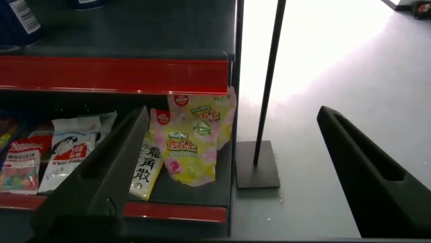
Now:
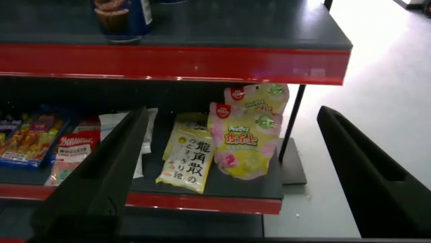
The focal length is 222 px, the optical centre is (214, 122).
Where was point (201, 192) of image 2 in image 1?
[147, 198]
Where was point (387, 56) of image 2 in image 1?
[372, 58]
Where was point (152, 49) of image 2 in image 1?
[30, 59]
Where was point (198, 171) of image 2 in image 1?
[145, 177]
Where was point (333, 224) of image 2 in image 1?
[304, 229]
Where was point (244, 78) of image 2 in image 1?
[125, 89]
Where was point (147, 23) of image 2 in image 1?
[29, 31]
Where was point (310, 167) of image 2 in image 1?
[285, 171]
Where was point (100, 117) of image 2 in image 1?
[53, 121]
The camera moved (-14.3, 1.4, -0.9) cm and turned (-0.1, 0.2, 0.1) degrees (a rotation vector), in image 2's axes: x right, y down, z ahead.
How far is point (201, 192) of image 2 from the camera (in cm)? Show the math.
Match in image 1: (147, 198)
Lens distortion: small
Corrected for the turn = (147, 198) rotated by (0.1, -0.2, -0.1) degrees = (146, 198)
Parallax in x = 146 - 201 = -55 px
Pixels from centre = 146 - 214 = -68 px
Depth = (focal length * move right - pixels from centre * move ahead) / parallax = (222 * (-14.3) - (-68) * (-0.9)) / (-55) = (-3174.6 - 61.2) / (-55) = -3235.8 / (-55) = 58.8 cm
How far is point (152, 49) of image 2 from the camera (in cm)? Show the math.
Match in image 1: (30, 59)
Lens distortion: small
Corrected for the turn = (30, 59) rotated by (0.1, -0.2, -0.1) degrees = (28, 59)
Parallax in x = 28 - 152 = -124 px
Pixels from centre = 28 - 214 = -186 px
Depth = (focal length * move right - pixels from centre * move ahead) / parallax = (222 * (-14.3) - (-186) * (-0.9)) / (-124) = (-3174.6 - 167.4) / (-124) = -3342 / (-124) = 27.0 cm
